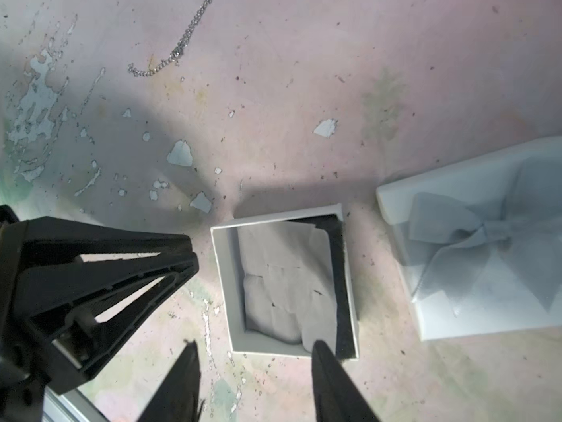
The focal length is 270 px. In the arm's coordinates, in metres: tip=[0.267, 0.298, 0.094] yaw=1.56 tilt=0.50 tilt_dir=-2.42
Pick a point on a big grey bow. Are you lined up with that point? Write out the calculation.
Big grey bow: pixel (546, 198)
Where the gripper would land: (289, 281)
Error right in the image ≈ 0.107 m
Error up in the image ≈ 0.050 m
Image right, in the arm's axes = (cos(yaw), sin(yaw)) = (cos(1.56), sin(1.56)) = (0.011, 1.000)
Image up, in the arm's axes = (-sin(yaw), cos(yaw)) = (-1.000, 0.011)
Move = error right * image right + error up * image up = 0.107 * (0.011, 1.000) + 0.050 * (-1.000, 0.011) = (-0.049, 0.108) m
New position = tip + move = (0.267, 0.298) + (-0.049, 0.108) = (0.218, 0.406) m
Length of the move = sqrt((-0.049)^2 + 0.108^2) = 0.119 m
Lined up (within 0.02 m)? 0.119 >= 0.02, so no
